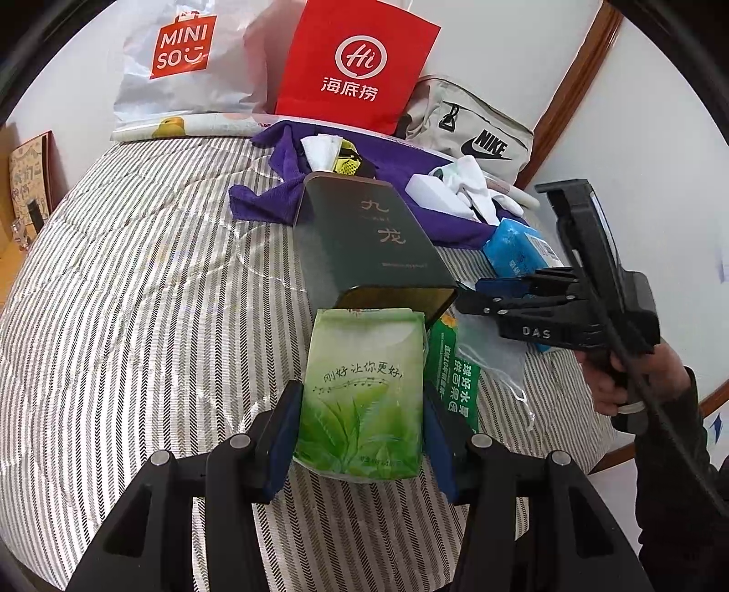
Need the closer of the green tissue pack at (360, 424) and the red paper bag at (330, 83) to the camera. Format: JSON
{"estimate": "green tissue pack"}
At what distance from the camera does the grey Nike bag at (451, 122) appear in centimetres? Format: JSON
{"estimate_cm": 42.7}
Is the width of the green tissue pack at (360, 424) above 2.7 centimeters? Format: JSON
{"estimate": true}
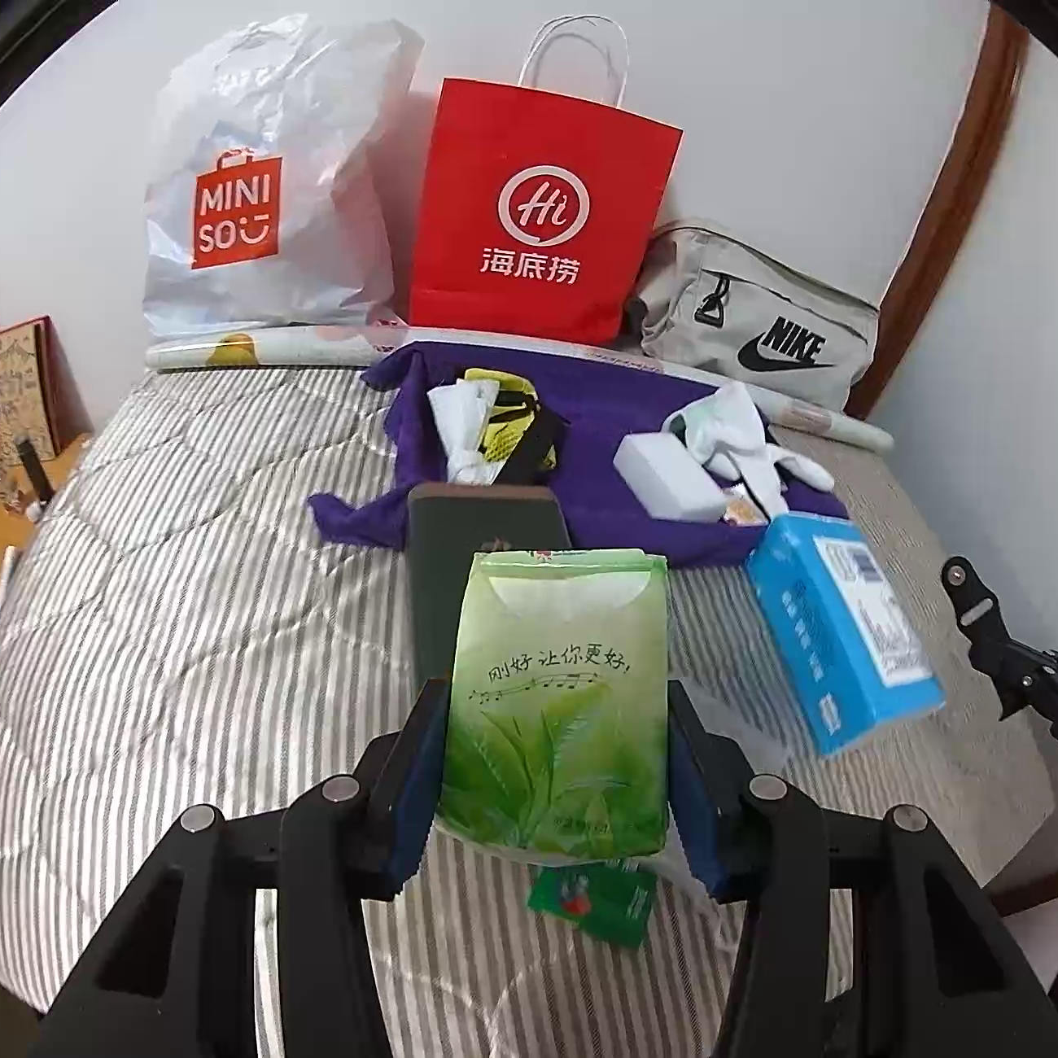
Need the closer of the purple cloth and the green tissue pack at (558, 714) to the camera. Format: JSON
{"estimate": "green tissue pack"}
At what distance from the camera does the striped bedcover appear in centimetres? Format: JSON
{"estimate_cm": 21.0}
